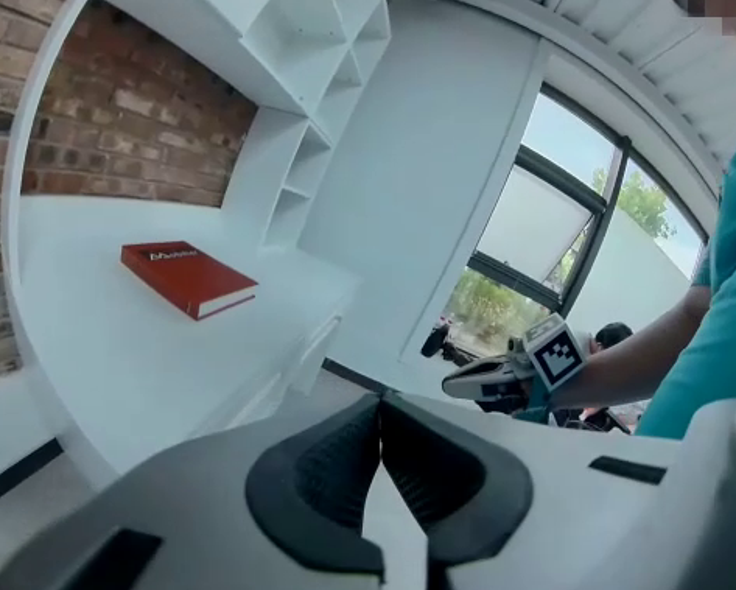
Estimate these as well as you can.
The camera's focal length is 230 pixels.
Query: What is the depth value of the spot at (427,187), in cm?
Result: 121.1
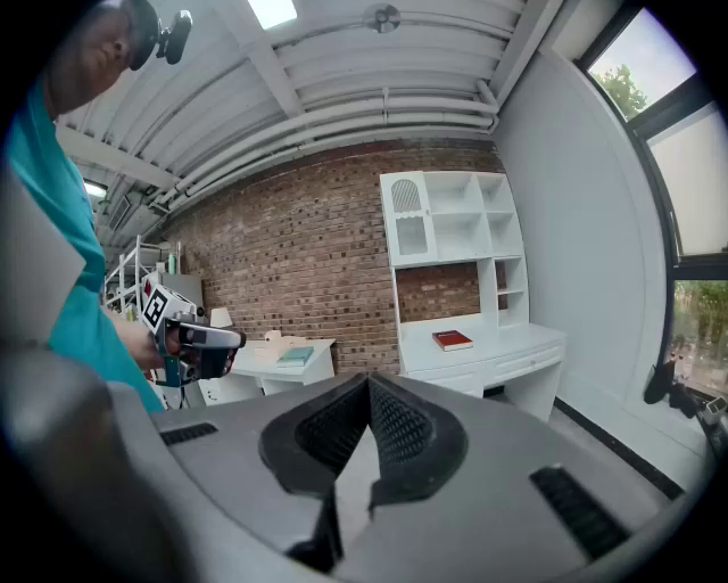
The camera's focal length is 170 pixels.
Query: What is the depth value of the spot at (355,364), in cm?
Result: 146.6
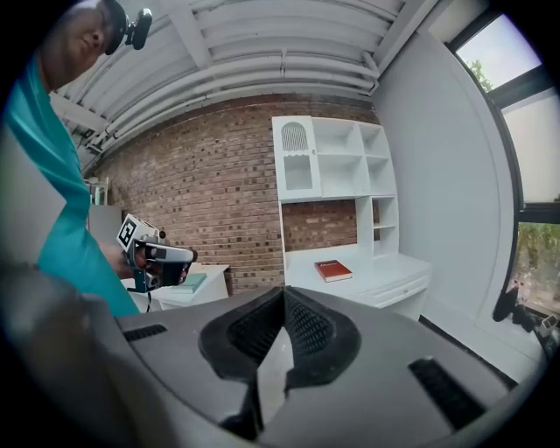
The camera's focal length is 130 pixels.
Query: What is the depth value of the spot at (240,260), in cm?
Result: 122.5
